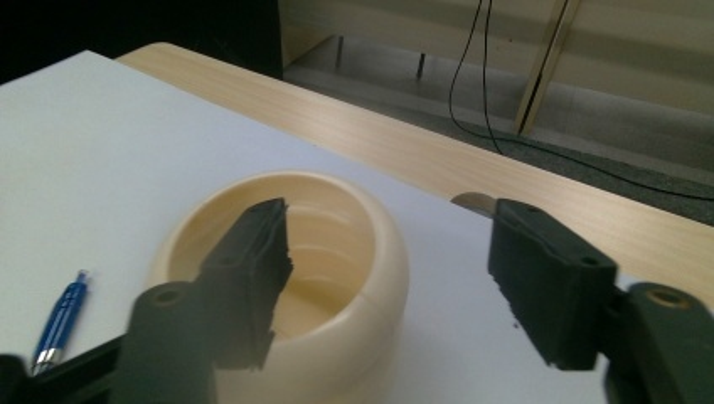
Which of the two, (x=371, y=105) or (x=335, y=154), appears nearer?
(x=335, y=154)

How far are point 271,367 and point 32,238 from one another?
27.8cm

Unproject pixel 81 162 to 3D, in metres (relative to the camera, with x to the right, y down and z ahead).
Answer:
(-0.249, -0.037, 0.329)

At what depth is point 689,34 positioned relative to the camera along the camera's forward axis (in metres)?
0.98

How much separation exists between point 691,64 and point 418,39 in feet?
2.63

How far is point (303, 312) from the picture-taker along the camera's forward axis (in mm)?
215

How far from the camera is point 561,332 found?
0.07 m

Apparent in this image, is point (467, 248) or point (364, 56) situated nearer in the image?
point (467, 248)

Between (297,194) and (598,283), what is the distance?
0.433 feet

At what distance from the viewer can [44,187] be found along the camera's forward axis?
30.8cm

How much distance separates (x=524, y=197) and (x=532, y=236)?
10.08 inches

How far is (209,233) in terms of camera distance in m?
0.16

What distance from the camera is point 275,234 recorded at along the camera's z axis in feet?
0.28

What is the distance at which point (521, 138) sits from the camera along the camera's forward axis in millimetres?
1366

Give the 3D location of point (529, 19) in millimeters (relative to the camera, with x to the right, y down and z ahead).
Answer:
(535, -565, 1115)

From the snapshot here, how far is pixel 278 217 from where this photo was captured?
93mm

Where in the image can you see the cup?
(337, 244)

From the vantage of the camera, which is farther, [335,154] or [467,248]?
[335,154]
